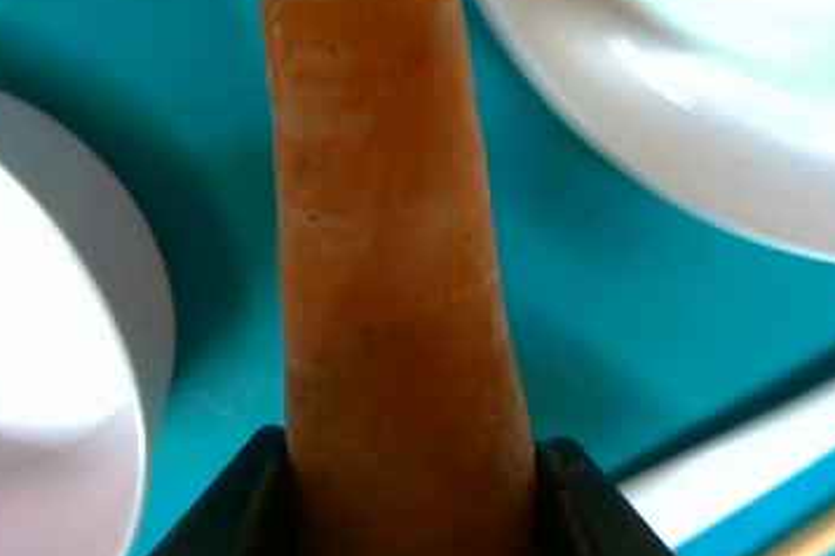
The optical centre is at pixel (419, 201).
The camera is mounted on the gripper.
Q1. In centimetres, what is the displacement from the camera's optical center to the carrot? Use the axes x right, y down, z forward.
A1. [-0.1, 2.6, 8.0]

